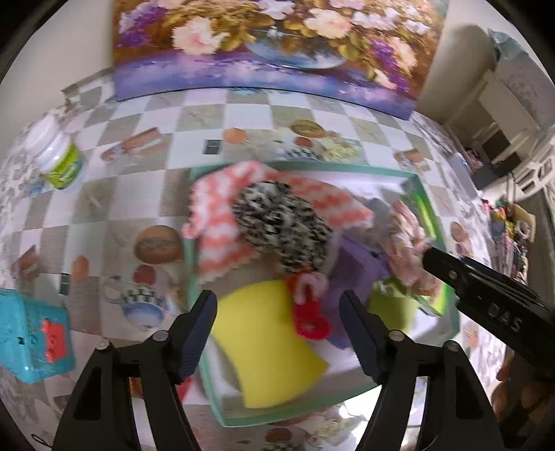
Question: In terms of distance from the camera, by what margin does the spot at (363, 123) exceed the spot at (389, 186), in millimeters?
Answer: It's 44 millimetres farther away.

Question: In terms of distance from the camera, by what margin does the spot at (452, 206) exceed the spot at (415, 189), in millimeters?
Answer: It's 39 millimetres farther away.

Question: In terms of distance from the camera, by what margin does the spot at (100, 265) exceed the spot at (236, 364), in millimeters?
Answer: It's 28 millimetres farther away.

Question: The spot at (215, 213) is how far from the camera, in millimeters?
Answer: I'd estimate 164 millimetres.

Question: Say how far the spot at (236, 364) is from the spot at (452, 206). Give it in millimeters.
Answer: It comes to 419 millimetres.

